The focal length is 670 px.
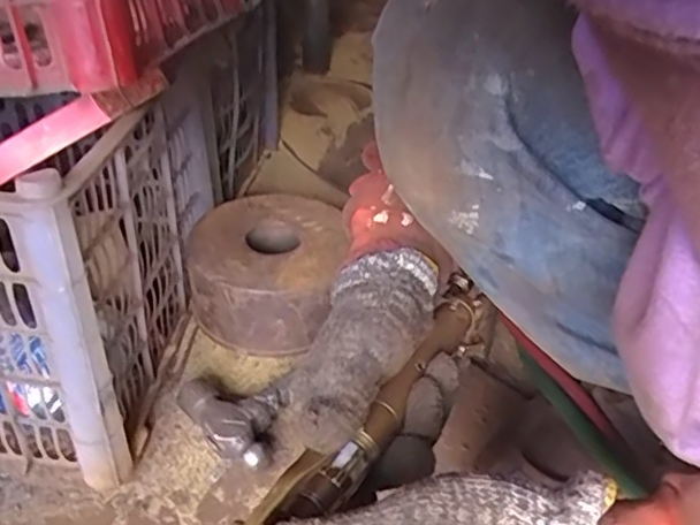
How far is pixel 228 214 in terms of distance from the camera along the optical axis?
66.8 cm

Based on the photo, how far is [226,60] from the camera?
2.284 feet

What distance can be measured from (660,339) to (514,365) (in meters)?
0.437

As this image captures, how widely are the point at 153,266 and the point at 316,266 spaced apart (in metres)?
0.141

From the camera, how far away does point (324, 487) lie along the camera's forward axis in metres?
0.331

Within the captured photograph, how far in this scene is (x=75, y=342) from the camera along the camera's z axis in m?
0.421

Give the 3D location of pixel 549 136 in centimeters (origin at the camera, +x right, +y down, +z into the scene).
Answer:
(7.4, -4.7, 25.1)

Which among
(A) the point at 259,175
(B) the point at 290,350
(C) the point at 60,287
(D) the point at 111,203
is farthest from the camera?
(A) the point at 259,175

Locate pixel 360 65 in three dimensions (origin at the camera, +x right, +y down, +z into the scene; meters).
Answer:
(0.019, -0.351, 1.199)

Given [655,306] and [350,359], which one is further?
[350,359]

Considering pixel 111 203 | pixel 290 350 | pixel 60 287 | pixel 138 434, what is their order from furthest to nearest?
pixel 290 350 → pixel 138 434 → pixel 111 203 → pixel 60 287

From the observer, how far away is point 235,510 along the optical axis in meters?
0.495

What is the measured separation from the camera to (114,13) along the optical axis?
1.057 feet

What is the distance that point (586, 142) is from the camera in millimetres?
249

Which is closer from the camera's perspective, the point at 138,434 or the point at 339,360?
the point at 339,360

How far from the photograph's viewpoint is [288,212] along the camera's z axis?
67.0 centimetres

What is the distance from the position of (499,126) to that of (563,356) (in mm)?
171

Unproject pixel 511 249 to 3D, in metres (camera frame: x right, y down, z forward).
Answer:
(0.071, -0.006, 0.296)

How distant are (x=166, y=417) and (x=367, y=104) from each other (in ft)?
2.102

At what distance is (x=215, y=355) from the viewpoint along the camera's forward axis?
62.7 cm

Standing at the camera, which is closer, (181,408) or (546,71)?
(546,71)

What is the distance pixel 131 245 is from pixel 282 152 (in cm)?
48.5

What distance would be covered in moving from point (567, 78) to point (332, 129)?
30.53 inches
